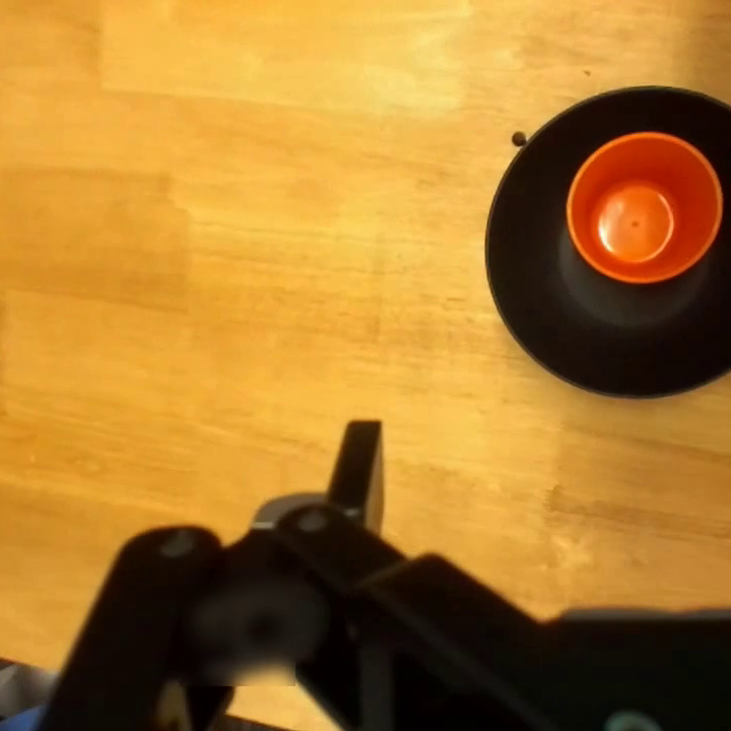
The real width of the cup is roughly 8.8 centimeters.
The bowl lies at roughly 46.0 centimeters from the camera.
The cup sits 46.1 centimeters from the camera.
